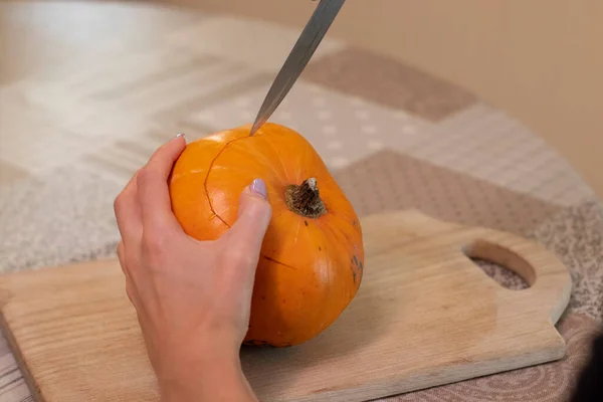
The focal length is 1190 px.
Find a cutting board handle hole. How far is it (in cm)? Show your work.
Position in the image: (500, 264)
Endpoints: (467, 245), (533, 282)
Size in pixels = sqrt((533 - 467)^2 + (282 - 245)^2) = 76 px
Physical size ≈ 6.5 cm
Distance from the camera = focal length * physical size / size in pixels = 1190 * 6.5 / 76 = 101.8 cm
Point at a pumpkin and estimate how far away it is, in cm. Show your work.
Position in the image: (291, 235)
Endpoints: (217, 133), (334, 320)
Size in pixels = sqrt((334 - 217)^2 + (320 - 133)^2) = 221 px
Physical size ≈ 15.4 cm
Distance from the camera = focal length * physical size / size in pixels = 1190 * 15.4 / 221 = 82.9 cm
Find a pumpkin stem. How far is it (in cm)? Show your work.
Position in the image: (305, 199)
Endpoints: (287, 186), (323, 214)
Size in pixels = sqrt((323 - 287)^2 + (214 - 186)^2) = 46 px
Physical size ≈ 3.2 cm
Distance from the camera = focal length * physical size / size in pixels = 1190 * 3.2 / 46 = 82.8 cm
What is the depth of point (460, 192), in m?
1.137
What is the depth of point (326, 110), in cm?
129.3
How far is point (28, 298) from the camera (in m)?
0.916
